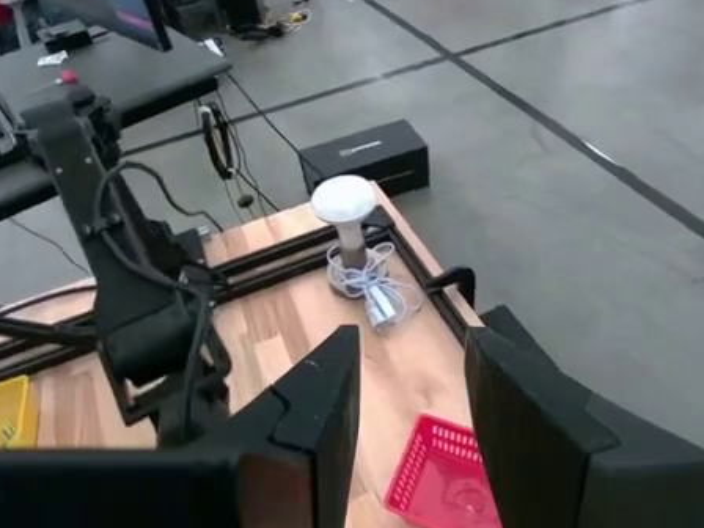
Q1. Along the viewing direction, how far away is the spot at (62, 128)? Roughly is fine. Answer in a sentence.
A1. It's 435 mm away.

Q2. how far away is the spot at (13, 135) from the camera in this shot
Roughly is fine. Tell me briefly.
A2. Around 1141 mm.

Q3. depth from camera for the spot at (168, 238)
Roughly is fine. Tell me briefly.
A3. Depth: 719 mm.

Q4. Work out how far the spot at (93, 164) is from the camera's viewpoint. Roughly is fine. Tell me briefly.
A4. Around 426 mm.

Q5. What's the camera depth reading for the spot at (341, 150)? Roughly is fine. Tell me briefly.
A5. Roughly 2298 mm from the viewpoint.

